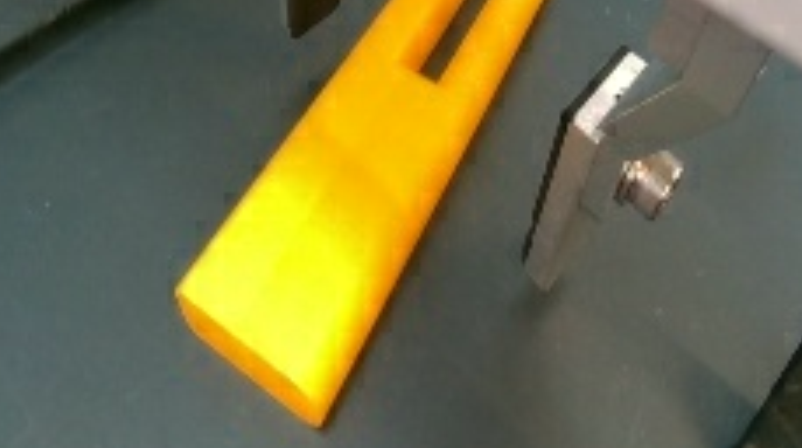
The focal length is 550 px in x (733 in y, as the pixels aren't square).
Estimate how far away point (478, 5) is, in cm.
19.3
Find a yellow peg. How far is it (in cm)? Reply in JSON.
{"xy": [295, 285], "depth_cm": 12.2}
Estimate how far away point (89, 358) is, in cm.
12.9
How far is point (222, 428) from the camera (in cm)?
12.2
